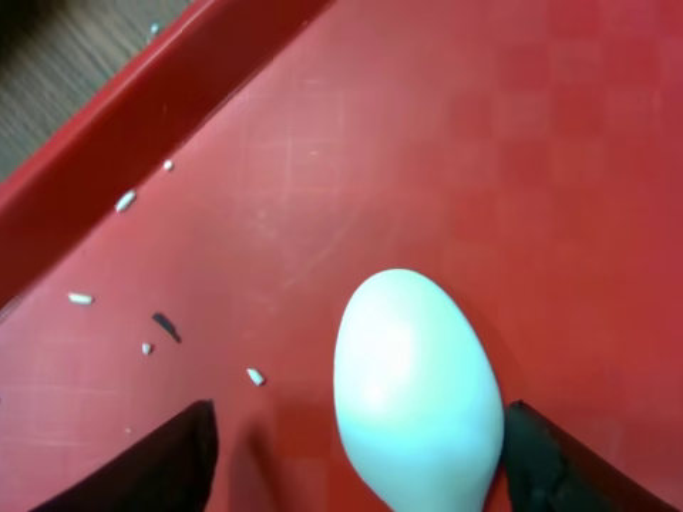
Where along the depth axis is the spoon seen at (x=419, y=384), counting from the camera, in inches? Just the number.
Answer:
3.7
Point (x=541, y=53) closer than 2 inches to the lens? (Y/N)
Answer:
N
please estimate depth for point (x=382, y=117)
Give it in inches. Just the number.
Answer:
4.5
